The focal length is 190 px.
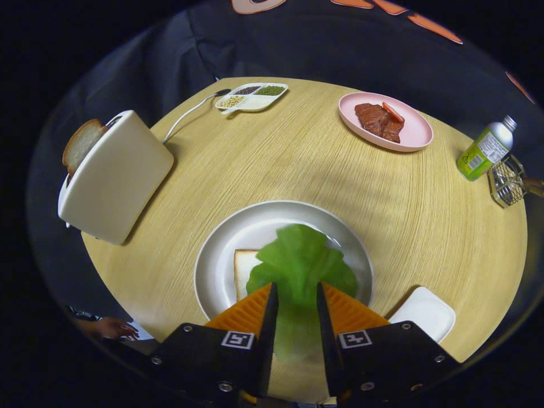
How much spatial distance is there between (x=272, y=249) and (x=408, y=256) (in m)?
0.171

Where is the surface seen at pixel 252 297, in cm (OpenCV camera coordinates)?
(-1.7, 7.8, 12.0)

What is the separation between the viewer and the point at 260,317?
0.301 feet

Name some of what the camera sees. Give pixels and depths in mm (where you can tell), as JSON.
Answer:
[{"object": "wire holder", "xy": [508, 181]}, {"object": "white toaster", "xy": [117, 179]}, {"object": "green lettuce leaf", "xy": [297, 262], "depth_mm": 168}, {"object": "round white plate", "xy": [225, 243], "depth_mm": 221}, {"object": "small white square tray", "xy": [428, 311], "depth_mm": 129}, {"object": "pink plate", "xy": [415, 133], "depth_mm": 259}]

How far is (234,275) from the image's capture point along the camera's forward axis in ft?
0.629

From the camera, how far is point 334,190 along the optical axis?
0.796 feet

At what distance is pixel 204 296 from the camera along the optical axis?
18.4 centimetres

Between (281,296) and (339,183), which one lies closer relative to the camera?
(281,296)

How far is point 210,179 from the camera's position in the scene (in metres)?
0.291

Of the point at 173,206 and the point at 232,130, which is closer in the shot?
the point at 173,206

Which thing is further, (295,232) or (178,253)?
(178,253)

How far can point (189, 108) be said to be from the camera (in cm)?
45.7

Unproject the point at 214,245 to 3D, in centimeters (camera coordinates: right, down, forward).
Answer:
(-7.2, 5.6, 21.6)

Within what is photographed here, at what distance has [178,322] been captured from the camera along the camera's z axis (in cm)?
19.2

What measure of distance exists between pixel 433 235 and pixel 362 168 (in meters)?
0.158

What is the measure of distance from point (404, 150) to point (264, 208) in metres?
0.245

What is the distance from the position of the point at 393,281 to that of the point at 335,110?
1.217 feet

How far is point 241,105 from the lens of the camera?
36.5 cm
